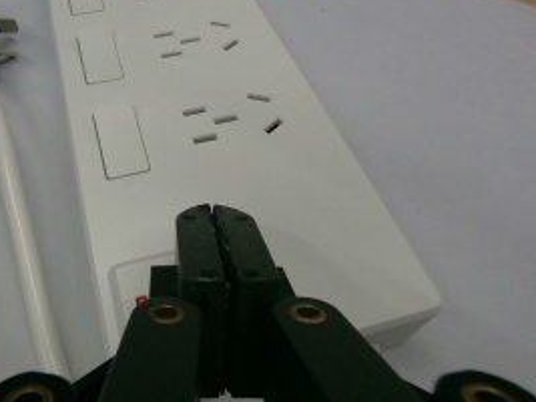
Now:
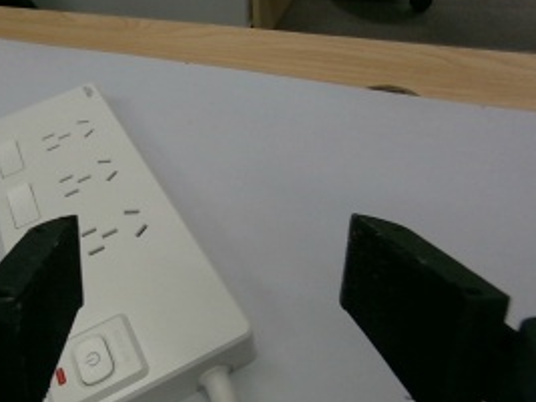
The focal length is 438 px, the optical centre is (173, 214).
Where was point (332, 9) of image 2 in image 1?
out of view
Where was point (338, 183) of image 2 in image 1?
[526, 132]
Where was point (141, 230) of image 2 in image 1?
[273, 124]
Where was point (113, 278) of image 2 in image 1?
[229, 182]
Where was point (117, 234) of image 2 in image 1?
[237, 122]
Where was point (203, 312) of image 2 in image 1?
[368, 261]
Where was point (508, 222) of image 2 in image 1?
out of view
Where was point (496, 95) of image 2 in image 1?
out of view
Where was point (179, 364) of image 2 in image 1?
hidden
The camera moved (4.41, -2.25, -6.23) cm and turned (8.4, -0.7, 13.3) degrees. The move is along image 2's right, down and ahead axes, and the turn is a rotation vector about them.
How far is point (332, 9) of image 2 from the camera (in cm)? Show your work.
Same point in image 1: out of view, so can't triangulate
Estimated depth ≈ 154.7 cm
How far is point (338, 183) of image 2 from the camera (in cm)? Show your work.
Same point in image 1: (526, 132)
Lens distortion: small
With the camera's turn undone = (526, 132) rotated by (-8.4, 0.7, -13.3) degrees = (504, 119)
Shift in x = 504 - 338 = 166 px
Pixels from centre = 504 - 173 = 331 px
Depth = (focal length × move right - pixels from centre × move ahead) / shift = (438 × 4.41 - 331 × (-6.23)) / 166 = (1931.58 - (-2062.13)) / 166 = 3993.71 / 166 = 24.1 cm
